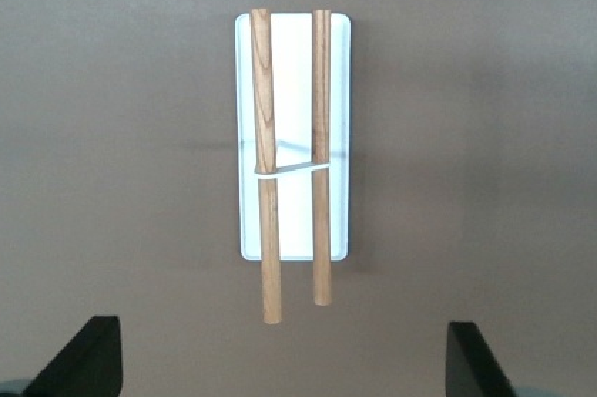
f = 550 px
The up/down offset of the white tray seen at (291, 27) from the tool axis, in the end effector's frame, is 13.9 centimeters up.
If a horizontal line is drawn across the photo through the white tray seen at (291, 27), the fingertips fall below it.
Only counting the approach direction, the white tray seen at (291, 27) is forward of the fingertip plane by 36.2 centimeters.
